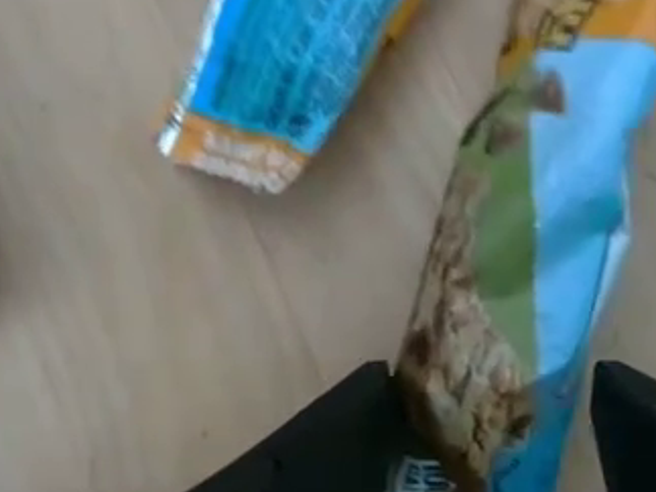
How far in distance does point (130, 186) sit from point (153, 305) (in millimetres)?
24

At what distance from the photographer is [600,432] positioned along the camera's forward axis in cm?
9.6

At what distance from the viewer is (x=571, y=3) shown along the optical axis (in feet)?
0.316

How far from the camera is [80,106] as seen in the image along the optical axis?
13.9 centimetres

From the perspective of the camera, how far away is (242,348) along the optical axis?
125mm

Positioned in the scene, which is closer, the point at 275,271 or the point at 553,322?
the point at 553,322

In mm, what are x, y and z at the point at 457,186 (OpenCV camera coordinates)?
(20, -9, 99)

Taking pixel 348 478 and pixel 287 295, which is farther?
pixel 287 295

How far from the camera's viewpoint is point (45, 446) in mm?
129

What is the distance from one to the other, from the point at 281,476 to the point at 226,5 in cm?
8.1

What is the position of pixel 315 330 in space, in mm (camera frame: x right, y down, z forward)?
(-2, 16, 123)

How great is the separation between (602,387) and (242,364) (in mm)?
64

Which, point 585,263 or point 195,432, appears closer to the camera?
point 585,263

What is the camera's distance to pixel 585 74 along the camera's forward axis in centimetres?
9.1

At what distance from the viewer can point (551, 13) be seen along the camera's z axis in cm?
9.8

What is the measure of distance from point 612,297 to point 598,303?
32 mm

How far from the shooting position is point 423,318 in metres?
0.096
